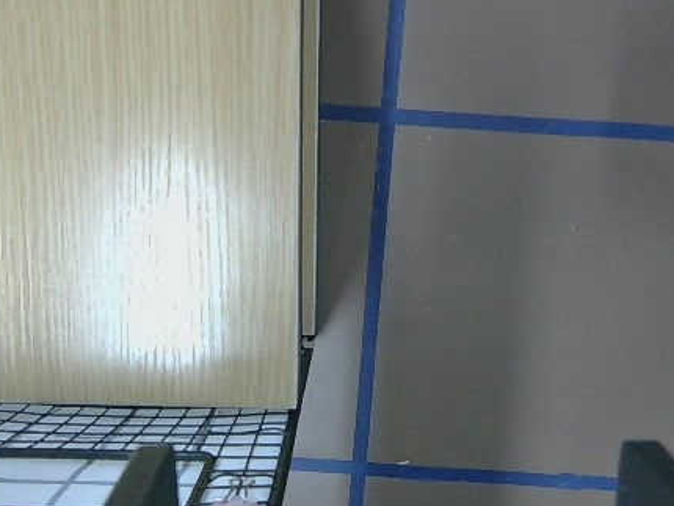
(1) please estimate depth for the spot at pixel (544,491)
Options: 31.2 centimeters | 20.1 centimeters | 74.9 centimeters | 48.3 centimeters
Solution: 48.3 centimeters
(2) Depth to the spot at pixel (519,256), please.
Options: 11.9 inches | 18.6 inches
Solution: 18.6 inches
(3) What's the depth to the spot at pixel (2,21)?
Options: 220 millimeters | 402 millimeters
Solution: 402 millimeters
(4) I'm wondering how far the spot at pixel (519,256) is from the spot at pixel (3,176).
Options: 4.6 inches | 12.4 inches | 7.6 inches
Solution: 12.4 inches
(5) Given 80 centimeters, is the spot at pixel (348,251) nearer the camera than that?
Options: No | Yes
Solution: Yes
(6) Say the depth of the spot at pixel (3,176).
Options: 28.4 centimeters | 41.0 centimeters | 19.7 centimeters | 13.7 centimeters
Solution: 41.0 centimeters
